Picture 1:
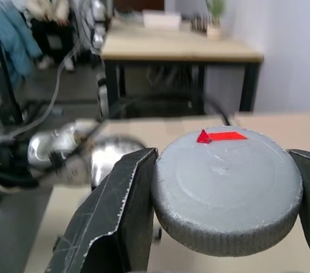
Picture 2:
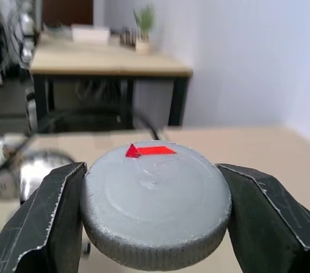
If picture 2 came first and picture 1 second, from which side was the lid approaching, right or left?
left
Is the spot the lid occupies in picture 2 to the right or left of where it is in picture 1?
left
